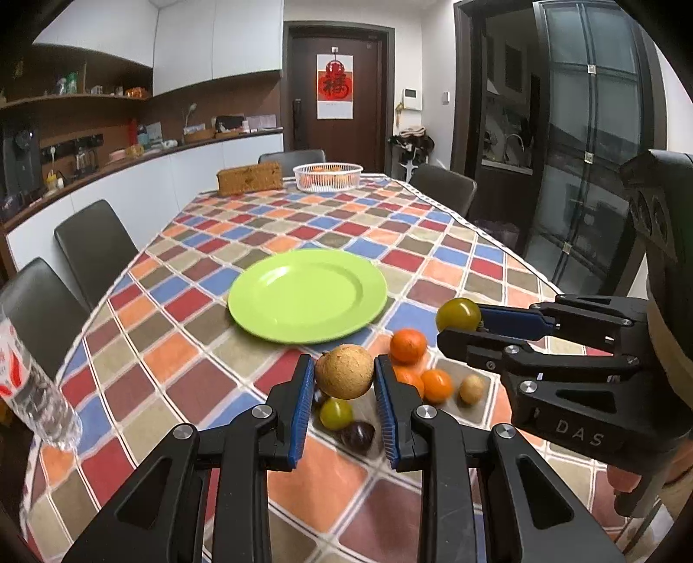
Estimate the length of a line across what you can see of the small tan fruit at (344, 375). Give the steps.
True size ≈ 2.6 cm
Edge pixels: (344, 344), (344, 399)
Size in pixels = 399 - 344 = 55 px
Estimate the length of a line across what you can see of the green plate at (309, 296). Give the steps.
True size ≈ 21.6 cm
Edge pixels: (228, 296), (386, 296)
Size in pixels = 386 - 228 = 158 px
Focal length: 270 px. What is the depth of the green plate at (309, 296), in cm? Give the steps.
Depth = focal length * true size / size in pixels = 270 * 21.6 / 158 = 36.9 cm
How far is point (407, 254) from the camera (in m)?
0.49
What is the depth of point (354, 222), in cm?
63.0
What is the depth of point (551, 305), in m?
0.13
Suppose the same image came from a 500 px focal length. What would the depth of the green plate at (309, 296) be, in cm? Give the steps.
Depth = focal length * true size / size in pixels = 500 * 21.6 / 158 = 68.4 cm
